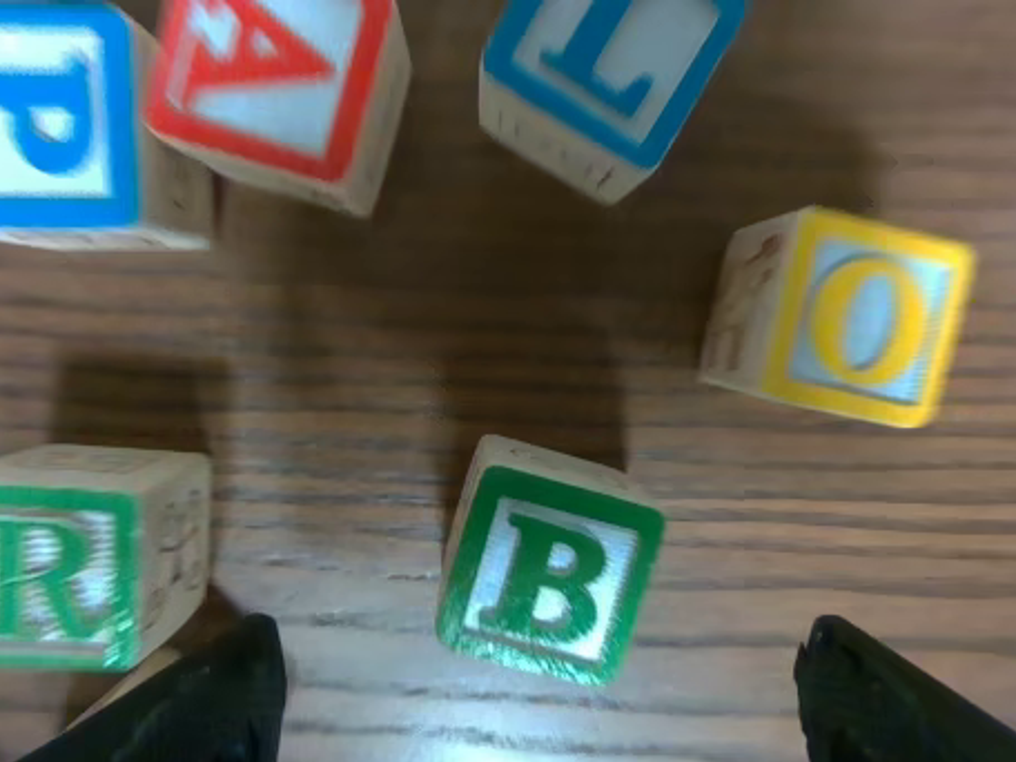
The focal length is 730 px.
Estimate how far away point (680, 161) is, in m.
0.137
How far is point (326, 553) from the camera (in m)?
0.139
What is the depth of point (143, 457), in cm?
12.8
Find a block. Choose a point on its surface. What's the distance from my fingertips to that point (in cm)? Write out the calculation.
Where the fingertips would meet: pixel (528, 658), depth ≈ 9.5 cm
Block: pixel (558, 526), depth ≈ 11.1 cm
Forward = object depth − fingertip depth = 11.1 − 9.5 = 1.6 cm
Right of the fingertips ≈ 0.4 cm
Down from the fingertips ≈ -1.5 cm
Straight-line distance = √(forward² + right² + down²) = √(1.6² + 0.4² + (-1.5)²) = 2.2 cm
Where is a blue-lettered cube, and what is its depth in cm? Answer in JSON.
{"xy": [43, 170], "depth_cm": 9.9}
